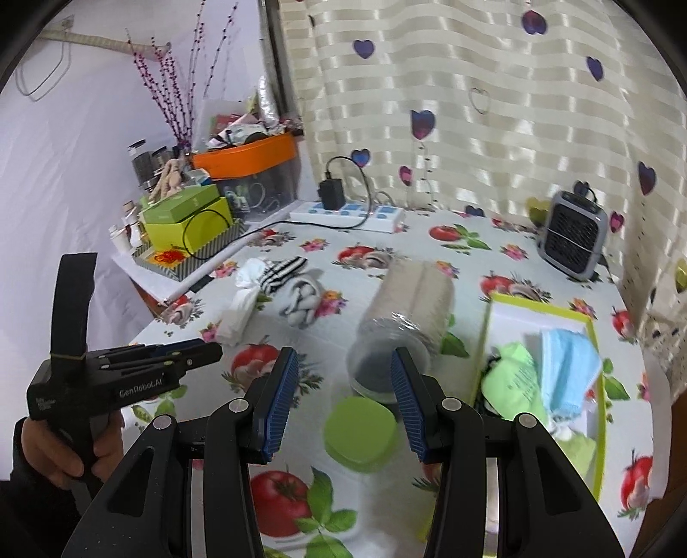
Range to point <285, 99>? Tell me briefly. Roughly 60.2 centimetres from the viewpoint.
Which of point <460, 172> or the desk near <386, 506> is the shorter distance from the camera? Tell me briefly. The desk near <386, 506> is nearer.
camera to the pale green cloth near <513, 377> distance pls
Tell me briefly. That's 19.1 centimetres.
